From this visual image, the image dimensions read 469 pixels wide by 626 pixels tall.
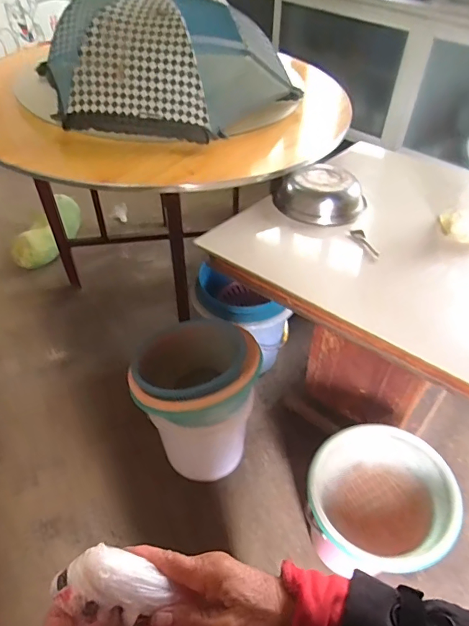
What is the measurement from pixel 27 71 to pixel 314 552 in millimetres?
1652

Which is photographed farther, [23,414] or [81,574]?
[23,414]

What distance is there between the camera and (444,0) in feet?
7.190

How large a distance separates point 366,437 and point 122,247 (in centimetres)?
150.9

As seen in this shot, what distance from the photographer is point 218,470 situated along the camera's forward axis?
1.215 m

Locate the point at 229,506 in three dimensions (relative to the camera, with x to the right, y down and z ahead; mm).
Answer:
(-15, 576, 1221)

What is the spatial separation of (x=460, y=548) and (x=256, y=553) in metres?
0.597

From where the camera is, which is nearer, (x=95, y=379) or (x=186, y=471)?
(x=186, y=471)

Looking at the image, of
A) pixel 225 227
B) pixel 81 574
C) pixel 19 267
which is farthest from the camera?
pixel 19 267

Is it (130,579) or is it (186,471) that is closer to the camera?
(130,579)

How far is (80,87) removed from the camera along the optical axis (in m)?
1.150

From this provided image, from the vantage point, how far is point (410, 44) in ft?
7.554

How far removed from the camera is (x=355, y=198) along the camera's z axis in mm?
1130

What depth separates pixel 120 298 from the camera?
1860 millimetres

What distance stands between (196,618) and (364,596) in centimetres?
12.7

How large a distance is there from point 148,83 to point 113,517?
1.176 meters

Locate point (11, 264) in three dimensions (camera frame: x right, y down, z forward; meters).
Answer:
(-0.959, -0.193, 1.959)

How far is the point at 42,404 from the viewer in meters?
1.498

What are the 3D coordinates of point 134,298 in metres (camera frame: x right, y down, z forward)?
(-0.414, -0.047, 1.847)

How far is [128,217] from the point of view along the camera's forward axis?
2282mm

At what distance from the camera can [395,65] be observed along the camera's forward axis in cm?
238.4

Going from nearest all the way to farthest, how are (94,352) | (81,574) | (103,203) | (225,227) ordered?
1. (81,574)
2. (225,227)
3. (94,352)
4. (103,203)

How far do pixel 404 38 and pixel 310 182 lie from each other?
67.08 inches
